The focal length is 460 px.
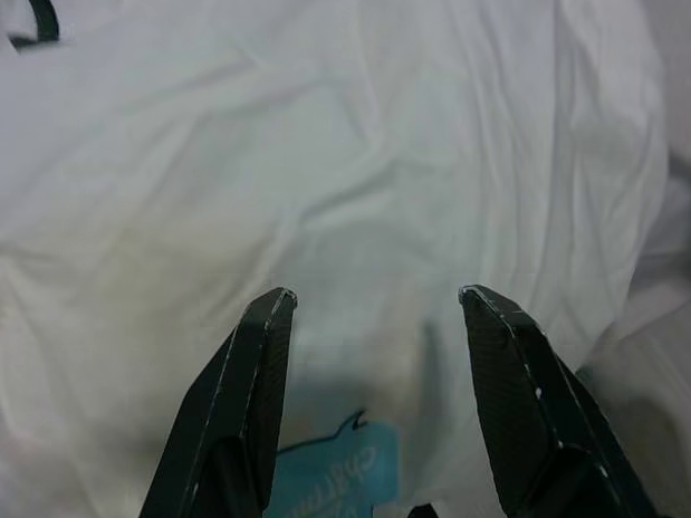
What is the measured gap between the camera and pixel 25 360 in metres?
0.112

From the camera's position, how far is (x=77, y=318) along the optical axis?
117mm

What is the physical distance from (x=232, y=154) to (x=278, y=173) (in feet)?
0.047

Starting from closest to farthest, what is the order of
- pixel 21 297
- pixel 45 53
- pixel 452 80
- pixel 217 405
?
pixel 217 405 → pixel 21 297 → pixel 45 53 → pixel 452 80

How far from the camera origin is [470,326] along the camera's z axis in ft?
0.360

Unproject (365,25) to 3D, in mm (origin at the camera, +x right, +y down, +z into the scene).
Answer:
(7, -83, 161)

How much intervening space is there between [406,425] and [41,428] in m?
0.104

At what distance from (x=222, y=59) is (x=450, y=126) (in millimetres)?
80

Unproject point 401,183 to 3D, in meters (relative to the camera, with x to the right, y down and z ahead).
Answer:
(0.019, -0.025, 0.152)

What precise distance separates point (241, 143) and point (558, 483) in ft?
0.380

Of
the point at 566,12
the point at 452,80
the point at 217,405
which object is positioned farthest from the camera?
the point at 566,12

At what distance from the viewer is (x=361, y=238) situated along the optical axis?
145 mm

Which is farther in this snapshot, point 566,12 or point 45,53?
point 566,12

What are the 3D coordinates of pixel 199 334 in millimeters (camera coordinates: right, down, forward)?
(-39, 20, 121)

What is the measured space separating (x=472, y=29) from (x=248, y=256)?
0.404 feet

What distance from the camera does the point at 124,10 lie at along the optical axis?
152mm

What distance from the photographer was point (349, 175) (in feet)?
0.476

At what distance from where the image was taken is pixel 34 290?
0.376 feet

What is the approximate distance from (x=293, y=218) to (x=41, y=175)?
0.068 metres

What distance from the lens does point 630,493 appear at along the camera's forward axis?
0.061m

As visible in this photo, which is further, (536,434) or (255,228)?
(255,228)

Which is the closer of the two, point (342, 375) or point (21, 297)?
point (21, 297)

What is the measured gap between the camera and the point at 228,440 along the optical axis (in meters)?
0.068
